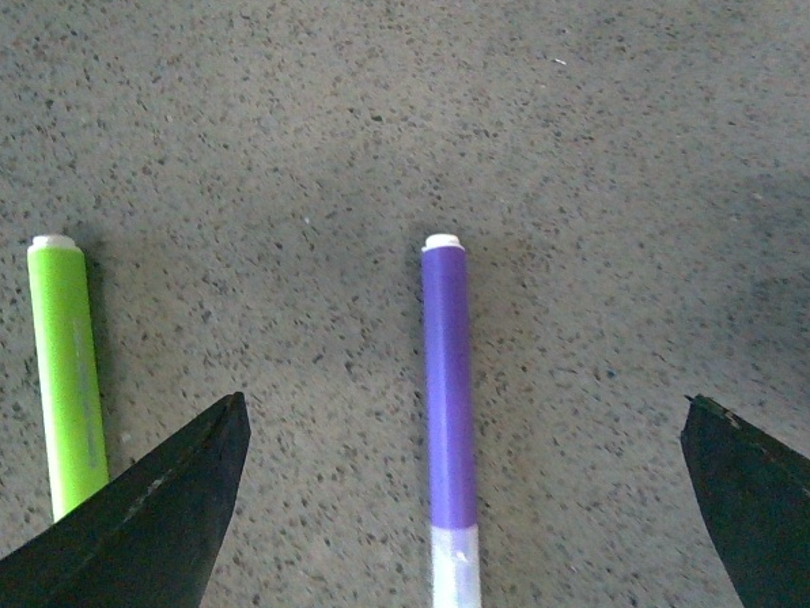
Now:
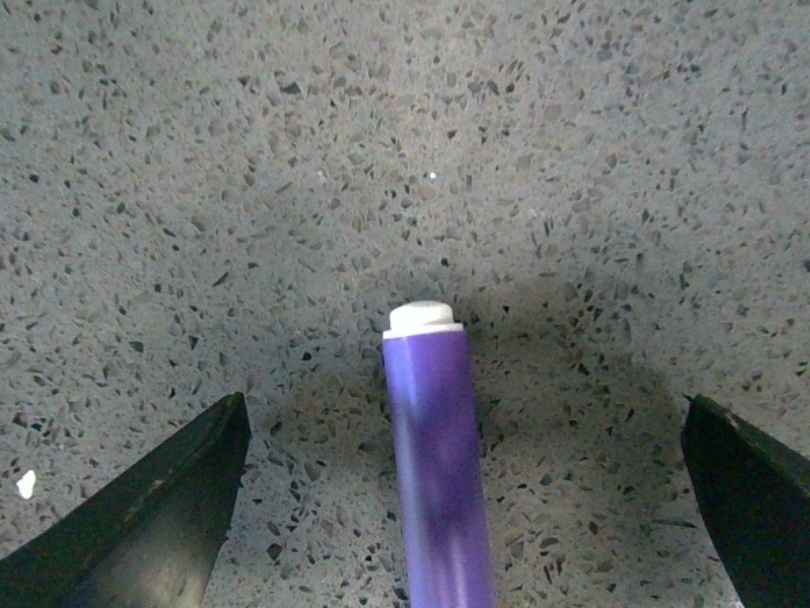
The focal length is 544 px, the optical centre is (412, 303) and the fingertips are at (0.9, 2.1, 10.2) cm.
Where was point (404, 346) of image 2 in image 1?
[435, 253]
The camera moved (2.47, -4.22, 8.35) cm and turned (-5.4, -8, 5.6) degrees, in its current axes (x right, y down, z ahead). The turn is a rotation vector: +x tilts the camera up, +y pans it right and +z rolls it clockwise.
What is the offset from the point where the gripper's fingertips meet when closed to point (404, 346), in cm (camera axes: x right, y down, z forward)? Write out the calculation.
In image 1: (435, 253)
Lens distortion: small
With the camera's turn undone = (435, 253) rotated by (5.4, 8, -5.6) degrees = (505, 194)
Disparity in y = 194 - 346 = -152 px
Pixels from centre = 194 - 303 = -109 px
Depth = (focal length * move down - pixels from centre * move ahead) / disparity = (544 * (-4.22) - (-109) * 8.35) / (-152) = (-2295.68 - (-910.15)) / (-152) = -1385.53 / (-152) = 9.1 cm
Right of the camera = (x - centre x) * depth / focal length = (404 - 412) * 9.1 / 544 = -0.1 cm
Down from the camera = (y - centre y) * depth / focal length = (346 - 303) * 9.1 / 544 = 0.7 cm
From the fingertips = (right, down, depth) - fingertips = (-0.1, 0.7, 9.1) - (0.9, 2.1, 10.2) = (-1.0, -1.4, -1.1) cm
Is that point where the fingertips would close? maybe
